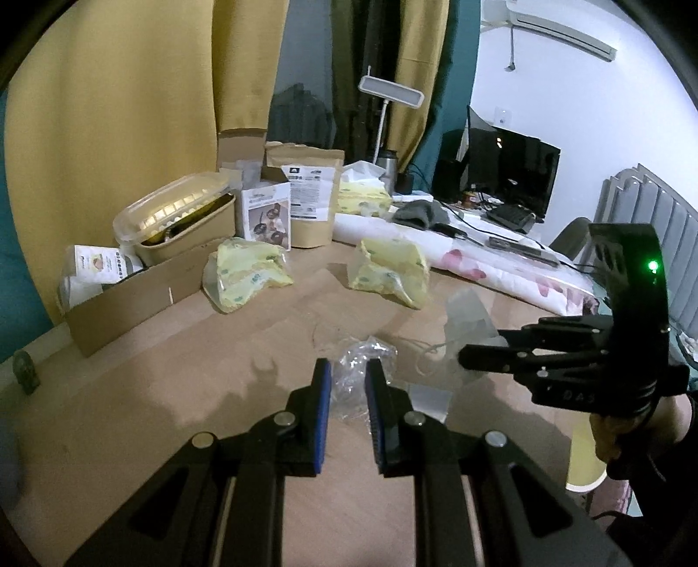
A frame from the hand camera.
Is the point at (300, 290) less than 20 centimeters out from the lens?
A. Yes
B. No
B
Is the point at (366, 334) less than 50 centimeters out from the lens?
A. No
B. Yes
B
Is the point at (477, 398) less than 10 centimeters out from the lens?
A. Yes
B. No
B
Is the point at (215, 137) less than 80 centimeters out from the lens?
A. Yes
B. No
A
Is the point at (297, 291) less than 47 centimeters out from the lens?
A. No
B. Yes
B
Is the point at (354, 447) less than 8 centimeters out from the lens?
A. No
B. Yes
A
